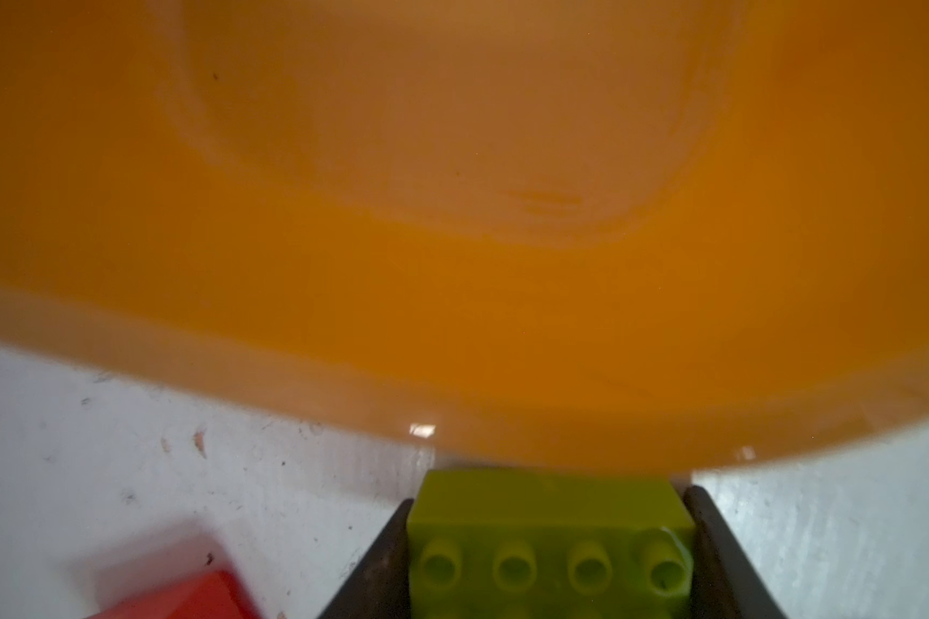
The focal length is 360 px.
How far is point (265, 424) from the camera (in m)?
0.108
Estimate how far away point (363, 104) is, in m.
0.087
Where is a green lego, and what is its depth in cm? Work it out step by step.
Pixel: (499, 522)
Edges: (411, 558), (691, 558)
Size in pixels = 691 - 411 = 280 px
Actual size ≈ 5.8 cm
Depth = focal length × actual size / size in pixels = 360 × 5.8 / 280 = 7.5 cm
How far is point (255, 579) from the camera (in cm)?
12.0
